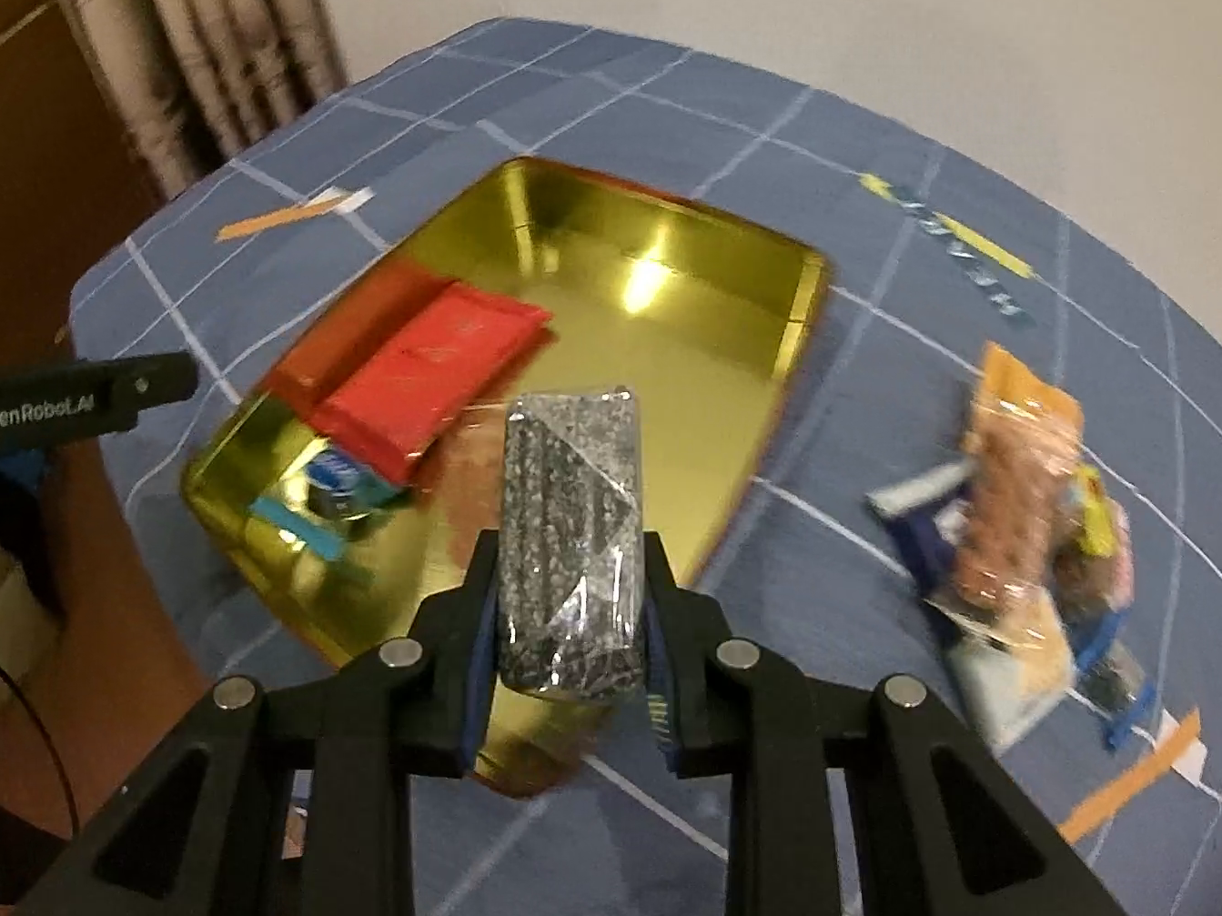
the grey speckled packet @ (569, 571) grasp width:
1.0 inches.
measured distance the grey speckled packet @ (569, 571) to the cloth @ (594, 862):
5.1 inches.
